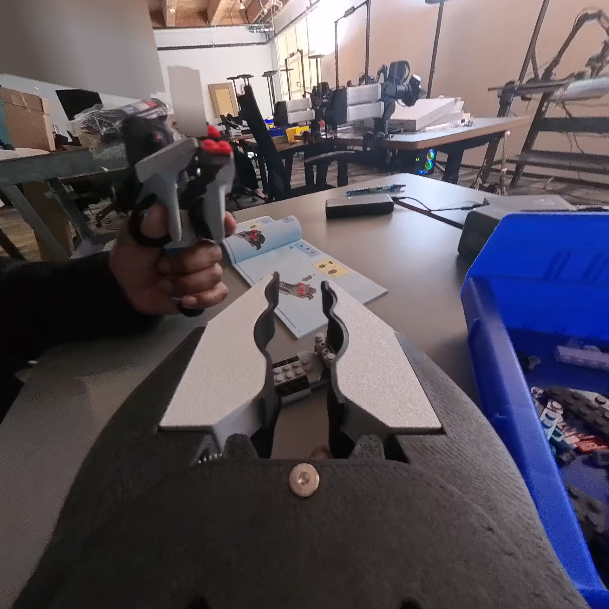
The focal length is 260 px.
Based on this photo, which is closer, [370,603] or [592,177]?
[370,603]

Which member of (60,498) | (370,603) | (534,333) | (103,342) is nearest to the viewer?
(370,603)

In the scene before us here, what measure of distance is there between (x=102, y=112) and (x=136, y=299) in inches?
63.60

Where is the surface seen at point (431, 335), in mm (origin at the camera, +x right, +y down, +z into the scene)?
(120, 29, 242)

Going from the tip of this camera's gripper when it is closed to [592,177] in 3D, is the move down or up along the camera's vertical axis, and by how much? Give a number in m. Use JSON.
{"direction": "up", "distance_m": 1.351}

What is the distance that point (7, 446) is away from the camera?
0.198 m

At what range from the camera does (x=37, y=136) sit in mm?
1816

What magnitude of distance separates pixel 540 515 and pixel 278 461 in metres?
0.115

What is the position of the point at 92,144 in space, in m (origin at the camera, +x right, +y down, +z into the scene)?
(-1.158, -0.875, 1.395)

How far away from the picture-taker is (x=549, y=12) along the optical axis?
2.538 m

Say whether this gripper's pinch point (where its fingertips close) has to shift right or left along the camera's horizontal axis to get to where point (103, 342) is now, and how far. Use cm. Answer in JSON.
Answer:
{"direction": "left", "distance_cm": 22.2}

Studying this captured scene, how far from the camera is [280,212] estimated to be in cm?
56.4

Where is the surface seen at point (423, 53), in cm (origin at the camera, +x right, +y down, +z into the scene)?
(177.6, -373.9, 381.0)

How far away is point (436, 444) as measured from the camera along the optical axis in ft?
0.201

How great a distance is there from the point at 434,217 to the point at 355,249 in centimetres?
18.4

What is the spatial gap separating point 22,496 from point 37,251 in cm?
388.7

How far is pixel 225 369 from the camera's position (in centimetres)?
7.9

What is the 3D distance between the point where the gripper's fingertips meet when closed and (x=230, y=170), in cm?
10.2

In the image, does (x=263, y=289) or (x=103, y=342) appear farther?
(x=103, y=342)

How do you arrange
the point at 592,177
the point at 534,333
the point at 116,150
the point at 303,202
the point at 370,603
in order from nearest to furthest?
the point at 370,603
the point at 534,333
the point at 303,202
the point at 116,150
the point at 592,177

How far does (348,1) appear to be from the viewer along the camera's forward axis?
4.515 m

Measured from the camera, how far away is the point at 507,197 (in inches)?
16.39

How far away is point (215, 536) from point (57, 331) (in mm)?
336

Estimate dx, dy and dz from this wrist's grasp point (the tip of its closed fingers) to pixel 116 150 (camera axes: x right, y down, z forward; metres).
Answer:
(-0.997, -0.802, 1.202)

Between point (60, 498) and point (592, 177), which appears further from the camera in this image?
point (592, 177)

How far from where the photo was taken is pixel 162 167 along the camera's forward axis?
171mm

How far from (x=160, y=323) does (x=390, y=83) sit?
137.0cm
